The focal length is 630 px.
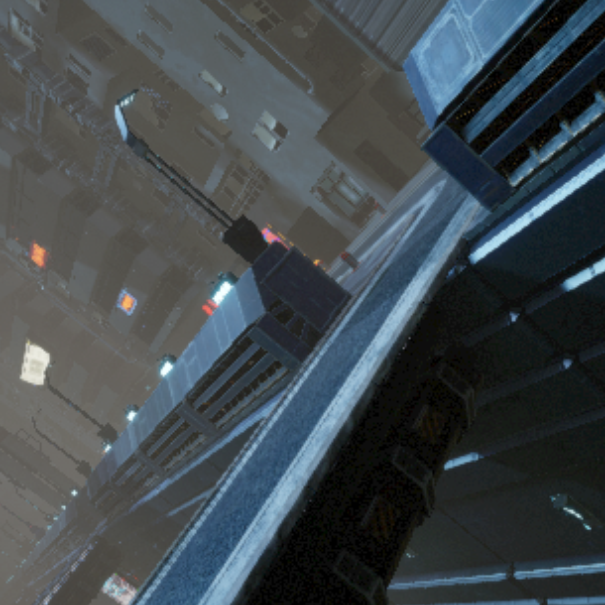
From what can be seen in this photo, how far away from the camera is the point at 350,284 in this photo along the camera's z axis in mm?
15740

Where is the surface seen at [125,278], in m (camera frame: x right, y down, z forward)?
(-9.14, -1.42, 35.94)

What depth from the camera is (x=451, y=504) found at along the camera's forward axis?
12.7 metres

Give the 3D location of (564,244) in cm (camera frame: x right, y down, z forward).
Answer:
(288, -63, 657)

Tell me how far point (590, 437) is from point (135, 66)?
28.4 m

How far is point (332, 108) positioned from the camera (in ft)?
79.6

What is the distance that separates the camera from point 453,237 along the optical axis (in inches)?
336

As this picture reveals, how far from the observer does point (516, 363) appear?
8.36 meters

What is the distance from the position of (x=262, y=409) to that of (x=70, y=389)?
52.5m

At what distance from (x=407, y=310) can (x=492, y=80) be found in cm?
278

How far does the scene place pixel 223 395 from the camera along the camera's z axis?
15.5 meters

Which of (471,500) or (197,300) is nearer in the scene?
(471,500)

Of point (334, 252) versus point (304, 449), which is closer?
point (304, 449)

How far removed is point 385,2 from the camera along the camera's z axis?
1786 cm

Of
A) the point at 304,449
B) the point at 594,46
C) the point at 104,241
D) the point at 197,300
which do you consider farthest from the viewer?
the point at 197,300

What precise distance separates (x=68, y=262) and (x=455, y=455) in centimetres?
3291

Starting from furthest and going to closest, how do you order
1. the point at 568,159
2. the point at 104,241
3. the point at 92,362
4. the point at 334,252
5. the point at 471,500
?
the point at 92,362, the point at 104,241, the point at 334,252, the point at 471,500, the point at 568,159

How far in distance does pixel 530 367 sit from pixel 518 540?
17.4 ft

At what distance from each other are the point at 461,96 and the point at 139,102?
94.0ft

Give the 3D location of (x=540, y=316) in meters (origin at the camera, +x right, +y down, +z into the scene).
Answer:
(2.95, 0.17, 7.51)

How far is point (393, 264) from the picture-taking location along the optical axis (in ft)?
37.8

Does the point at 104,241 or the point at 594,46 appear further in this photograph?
the point at 104,241

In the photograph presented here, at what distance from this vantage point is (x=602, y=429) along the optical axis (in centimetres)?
831
